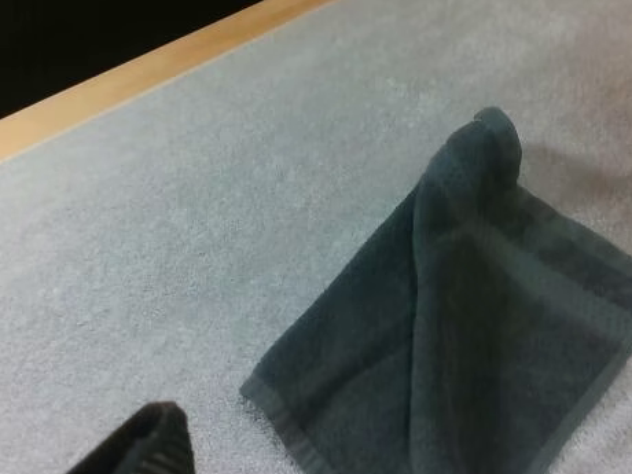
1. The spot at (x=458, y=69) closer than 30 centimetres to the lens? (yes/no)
No
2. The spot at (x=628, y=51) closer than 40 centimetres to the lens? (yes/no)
No
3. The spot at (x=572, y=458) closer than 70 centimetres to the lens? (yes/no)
Yes
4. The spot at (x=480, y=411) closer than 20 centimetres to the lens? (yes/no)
No
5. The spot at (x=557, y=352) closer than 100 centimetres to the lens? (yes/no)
Yes
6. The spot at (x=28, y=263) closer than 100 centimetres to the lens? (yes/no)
Yes
